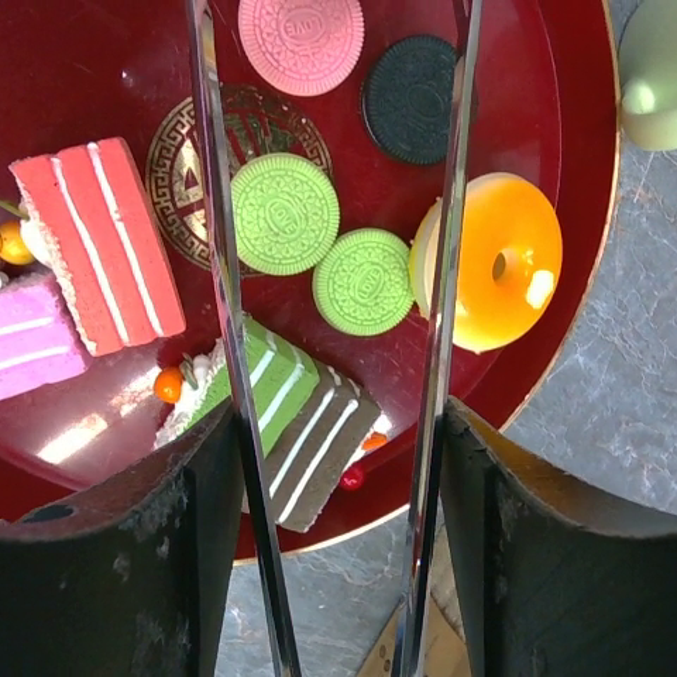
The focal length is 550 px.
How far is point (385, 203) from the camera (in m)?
0.226
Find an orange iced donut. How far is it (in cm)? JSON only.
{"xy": [511, 250], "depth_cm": 21.6}
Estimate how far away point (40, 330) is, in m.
0.177
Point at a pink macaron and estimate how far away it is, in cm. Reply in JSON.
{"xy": [301, 43], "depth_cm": 19.3}
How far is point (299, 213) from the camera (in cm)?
20.8
